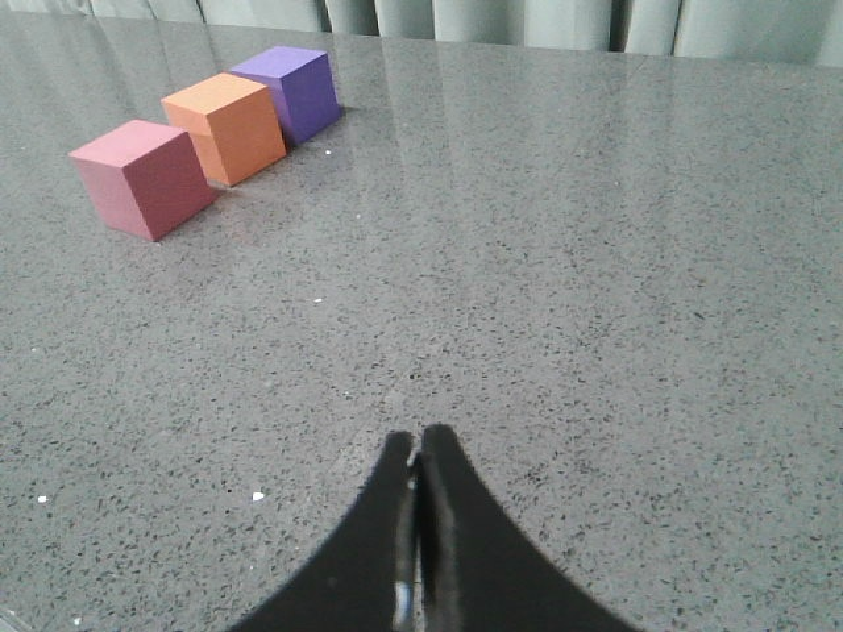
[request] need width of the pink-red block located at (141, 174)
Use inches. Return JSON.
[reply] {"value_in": 3.2}
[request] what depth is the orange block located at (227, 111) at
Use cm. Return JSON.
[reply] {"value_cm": 48.7}
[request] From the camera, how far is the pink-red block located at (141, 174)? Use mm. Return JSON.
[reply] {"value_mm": 441}
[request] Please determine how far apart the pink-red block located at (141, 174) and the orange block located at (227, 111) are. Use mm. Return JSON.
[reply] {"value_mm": 85}
